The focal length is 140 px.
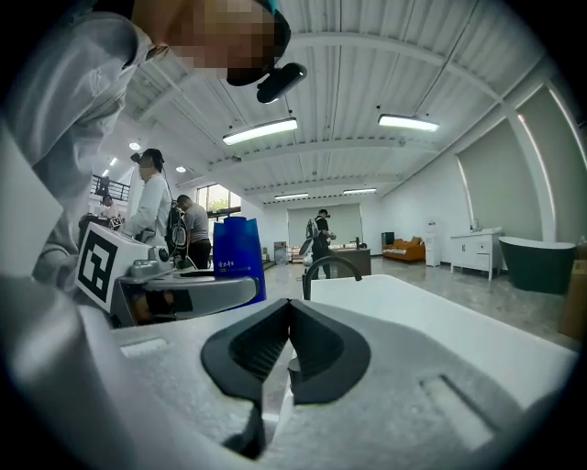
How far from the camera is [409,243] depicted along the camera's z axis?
12.071ft

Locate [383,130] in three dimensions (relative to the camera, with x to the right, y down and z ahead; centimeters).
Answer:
(181.8, -195.4, 202.3)

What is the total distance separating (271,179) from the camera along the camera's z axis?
4071 millimetres

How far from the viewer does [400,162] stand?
9.846ft

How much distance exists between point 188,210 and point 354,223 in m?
5.410

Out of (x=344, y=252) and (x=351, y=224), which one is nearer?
(x=344, y=252)

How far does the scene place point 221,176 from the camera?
3411 mm

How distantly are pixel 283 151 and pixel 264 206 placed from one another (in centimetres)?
325.0

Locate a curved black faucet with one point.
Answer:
(330, 259)

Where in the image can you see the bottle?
(238, 258)

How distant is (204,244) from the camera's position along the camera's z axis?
183.7 centimetres

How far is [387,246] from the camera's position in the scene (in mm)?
4799

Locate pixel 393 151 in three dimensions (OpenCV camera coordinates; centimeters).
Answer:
(247.7, -193.8, 259.6)

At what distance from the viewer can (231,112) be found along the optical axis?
1.625m

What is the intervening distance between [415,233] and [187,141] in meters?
6.424

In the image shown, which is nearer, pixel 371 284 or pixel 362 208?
pixel 371 284

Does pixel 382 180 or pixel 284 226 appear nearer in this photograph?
pixel 382 180

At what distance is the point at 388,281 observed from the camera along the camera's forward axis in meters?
0.923

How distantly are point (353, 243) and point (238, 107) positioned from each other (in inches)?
216.63
